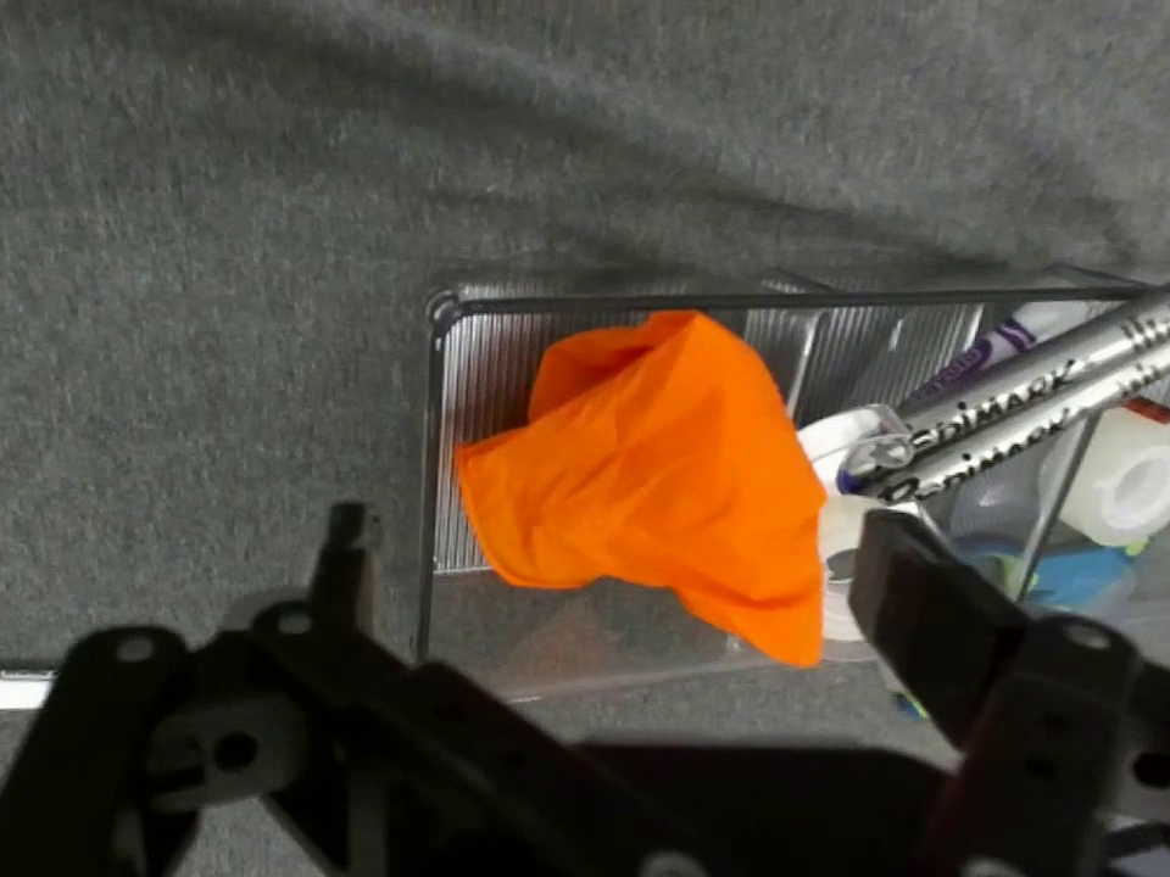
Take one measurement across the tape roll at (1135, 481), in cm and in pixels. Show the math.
Real span: about 5.3 cm
Edge pixels: (1106, 546), (1162, 422)
Span in the image = sqrt((1162 - 1106)^2 + (546 - 422)^2) = 136 px
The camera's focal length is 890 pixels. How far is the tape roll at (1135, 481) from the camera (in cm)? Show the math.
Depth = focal length * real span / span in the image = 890 * 5.3 / 136 = 34.7 cm
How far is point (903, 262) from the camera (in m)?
0.305
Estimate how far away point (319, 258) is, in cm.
26.1
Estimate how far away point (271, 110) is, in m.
0.238
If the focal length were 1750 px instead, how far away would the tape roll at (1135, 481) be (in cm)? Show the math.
Depth = focal length * real span / span in the image = 1750 * 5.3 / 136 = 68.2 cm
